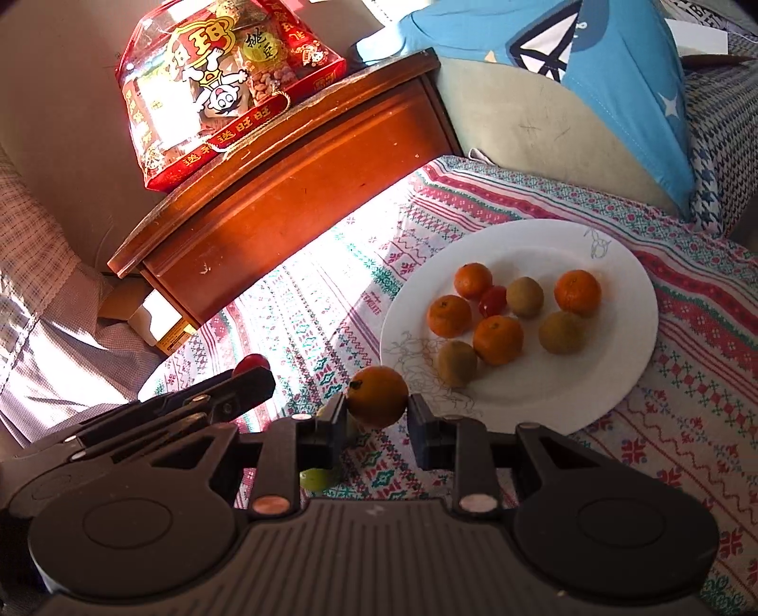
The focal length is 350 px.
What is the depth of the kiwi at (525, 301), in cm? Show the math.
Real size ≈ 2.8 cm
Opposite edges: (525, 276), (525, 318)
Apparent size = 318 - 276 = 42 px
Distance from the camera = focal length · real size / apparent size = 350 · 2.8 / 42 = 23.3 cm
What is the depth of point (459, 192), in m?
0.382
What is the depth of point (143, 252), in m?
0.352
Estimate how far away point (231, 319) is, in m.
0.414
